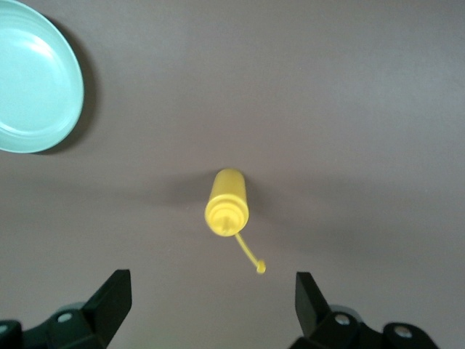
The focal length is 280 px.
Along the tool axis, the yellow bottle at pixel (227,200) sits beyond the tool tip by 140 millimetres.
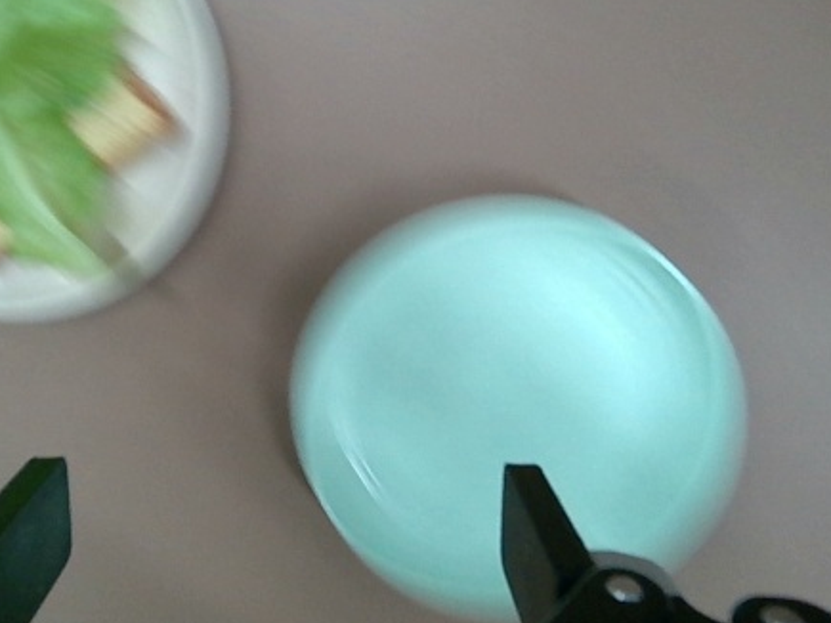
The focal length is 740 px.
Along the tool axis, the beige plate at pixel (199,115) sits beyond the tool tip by 171 millimetres.
